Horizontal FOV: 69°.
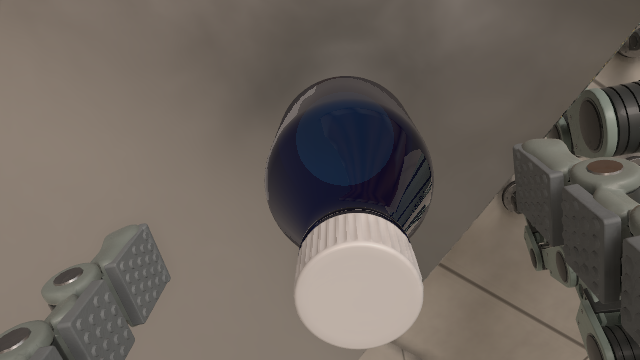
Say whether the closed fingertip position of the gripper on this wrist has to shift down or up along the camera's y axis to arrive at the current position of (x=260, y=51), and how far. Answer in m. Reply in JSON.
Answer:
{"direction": "up", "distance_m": 0.072}

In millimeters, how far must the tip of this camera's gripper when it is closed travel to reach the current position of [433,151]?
104

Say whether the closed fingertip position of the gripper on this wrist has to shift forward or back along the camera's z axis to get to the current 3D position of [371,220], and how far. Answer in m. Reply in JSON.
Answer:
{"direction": "back", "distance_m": 0.030}

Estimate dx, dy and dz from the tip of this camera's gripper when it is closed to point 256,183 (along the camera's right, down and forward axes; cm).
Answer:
(-3.6, -1.0, 9.5)

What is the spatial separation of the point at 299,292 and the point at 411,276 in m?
0.027

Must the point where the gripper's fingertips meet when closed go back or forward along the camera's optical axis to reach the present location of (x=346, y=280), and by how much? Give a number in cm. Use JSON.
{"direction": "back", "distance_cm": 3.8}

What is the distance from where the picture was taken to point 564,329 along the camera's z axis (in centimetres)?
137.5

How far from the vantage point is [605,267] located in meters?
0.099

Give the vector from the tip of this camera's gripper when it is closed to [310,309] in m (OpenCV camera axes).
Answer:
(-0.005, 0.021, -0.034)

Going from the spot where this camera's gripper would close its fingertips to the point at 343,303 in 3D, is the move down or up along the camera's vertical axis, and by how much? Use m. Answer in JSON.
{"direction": "down", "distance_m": 0.019}

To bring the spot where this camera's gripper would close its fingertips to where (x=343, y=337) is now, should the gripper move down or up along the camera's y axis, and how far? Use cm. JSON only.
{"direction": "down", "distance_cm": 2.8}

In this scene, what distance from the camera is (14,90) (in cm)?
22.8

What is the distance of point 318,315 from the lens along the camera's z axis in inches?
4.54

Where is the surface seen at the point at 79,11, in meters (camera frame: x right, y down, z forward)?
(-0.110, -0.077, 0.214)

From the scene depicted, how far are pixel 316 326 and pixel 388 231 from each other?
3.0 centimetres

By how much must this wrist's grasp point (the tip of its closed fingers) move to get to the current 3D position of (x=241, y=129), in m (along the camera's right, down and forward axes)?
(-0.042, -0.037, 0.084)

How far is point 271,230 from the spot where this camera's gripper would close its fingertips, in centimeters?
11.0

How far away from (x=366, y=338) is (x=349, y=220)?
0.099ft

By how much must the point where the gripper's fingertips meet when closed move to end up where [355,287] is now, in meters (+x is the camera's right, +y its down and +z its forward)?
(0.005, 0.014, -0.037)

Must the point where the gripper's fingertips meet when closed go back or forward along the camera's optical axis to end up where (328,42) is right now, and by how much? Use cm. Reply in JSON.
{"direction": "forward", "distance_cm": 6.7}
